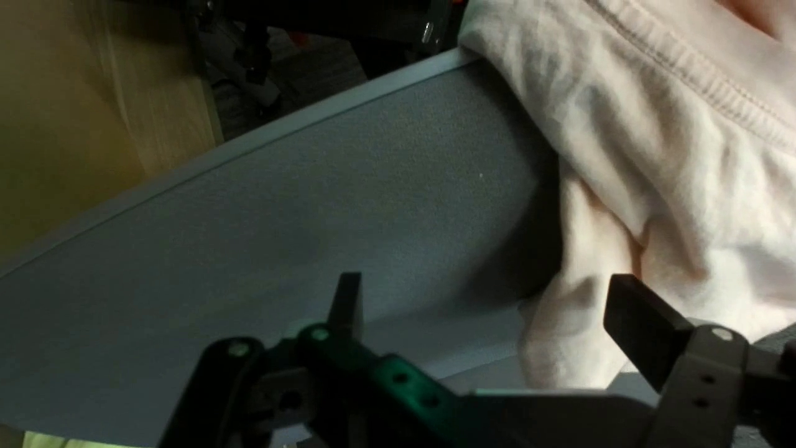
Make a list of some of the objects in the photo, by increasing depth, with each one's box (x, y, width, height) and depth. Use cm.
light pink cloth: [460, 0, 336, 388], 14.1 cm
wooden board: [0, 0, 221, 261], 56.9 cm

